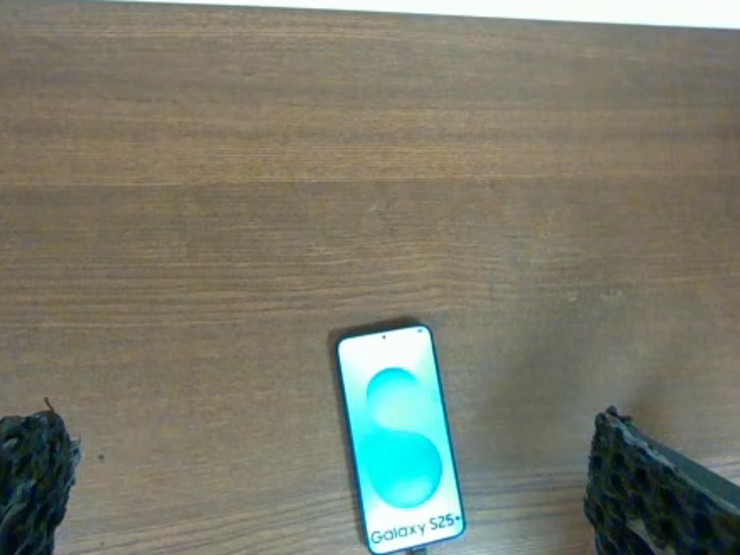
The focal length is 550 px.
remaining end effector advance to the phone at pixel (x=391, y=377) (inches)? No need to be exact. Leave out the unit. 10
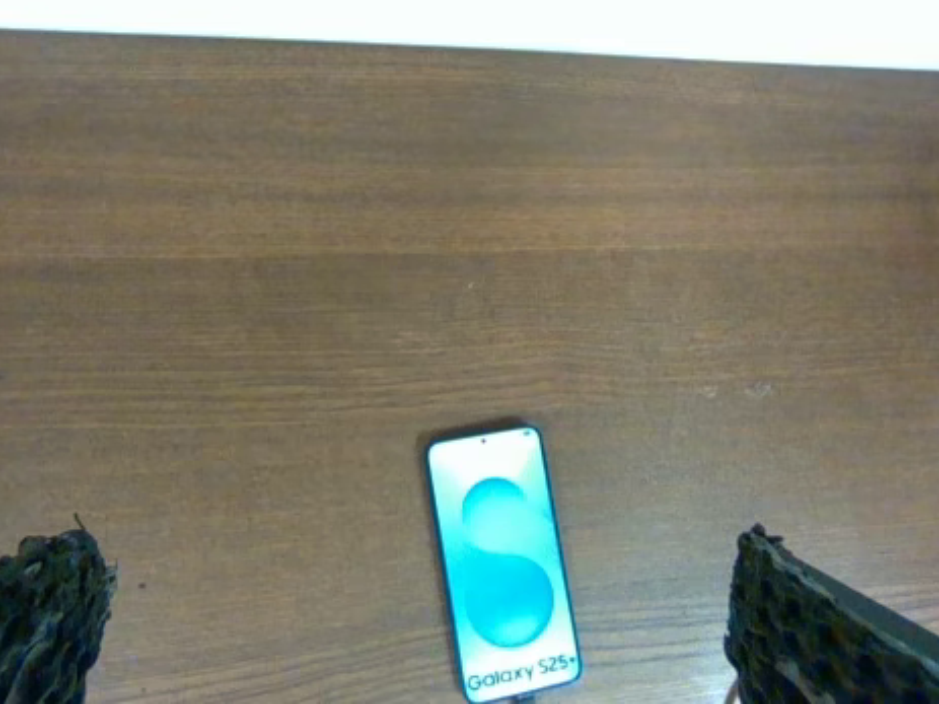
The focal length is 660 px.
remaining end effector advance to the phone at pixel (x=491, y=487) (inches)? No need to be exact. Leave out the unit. 10
